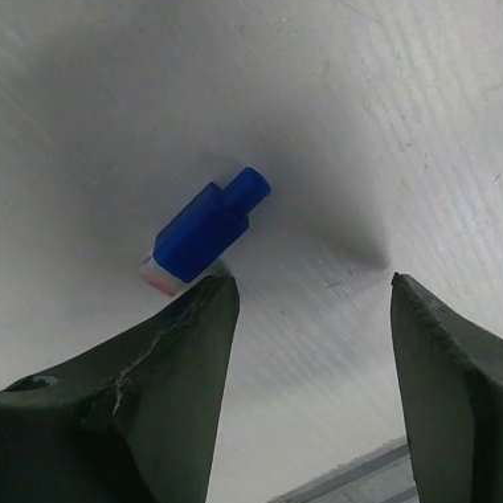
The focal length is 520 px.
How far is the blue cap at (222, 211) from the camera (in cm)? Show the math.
Actual size ≈ 3.4 cm
Endpoints: (164, 268), (260, 175)
Size in pixels = sqrt((260 - 164)^2 + (268 - 175)^2) = 134 px
Distance = focal length * actual size / size in pixels = 520 * 3.4 / 134 = 13.2 cm
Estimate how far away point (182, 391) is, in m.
0.10
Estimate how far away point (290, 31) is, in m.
0.12
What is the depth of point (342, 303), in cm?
16.1
